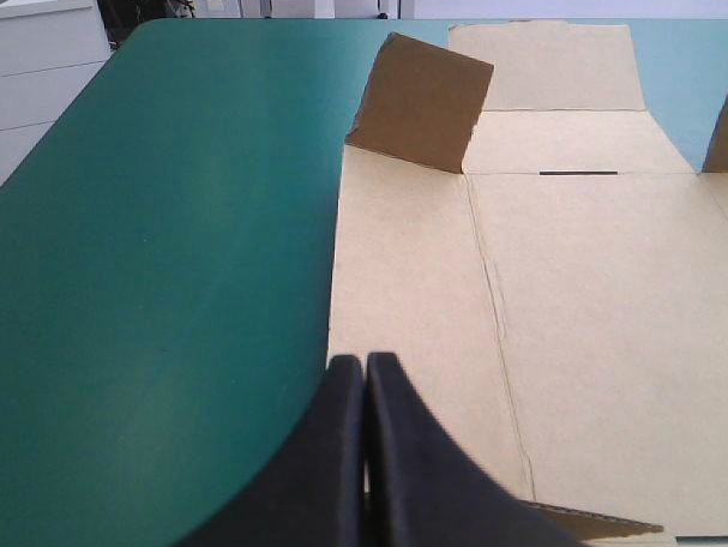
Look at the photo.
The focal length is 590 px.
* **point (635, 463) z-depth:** 29 centimetres
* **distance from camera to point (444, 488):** 7 centimetres
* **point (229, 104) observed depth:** 56 centimetres
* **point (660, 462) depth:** 29 centimetres
